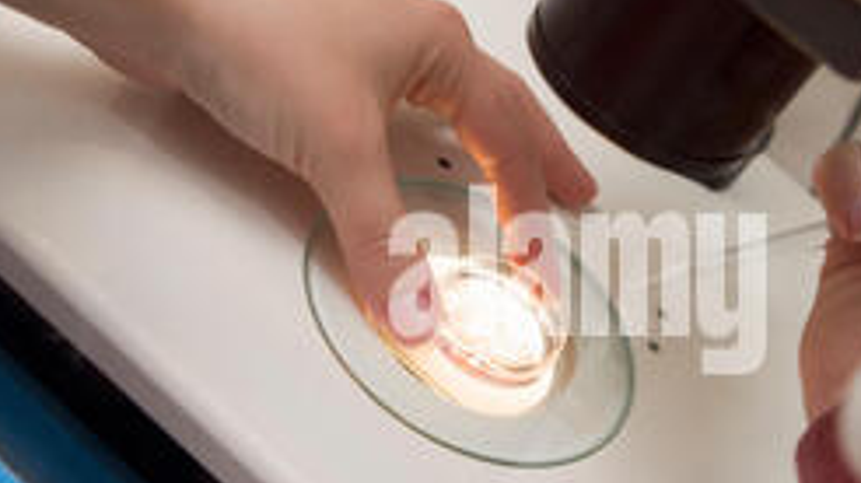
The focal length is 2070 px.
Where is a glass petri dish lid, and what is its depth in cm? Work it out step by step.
Location: (484, 341)
Endpoints: (309, 243), (624, 421)
Apparent span = sqrt((624 - 309)^2 + (421 - 243)^2) = 362 px
Real span ≈ 9.6 cm
Distance = focal length * real span / apparent span = 2070 * 9.6 / 362 = 54.9 cm
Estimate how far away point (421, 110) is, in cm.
57.5
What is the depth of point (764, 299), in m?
0.61
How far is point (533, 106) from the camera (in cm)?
56.8
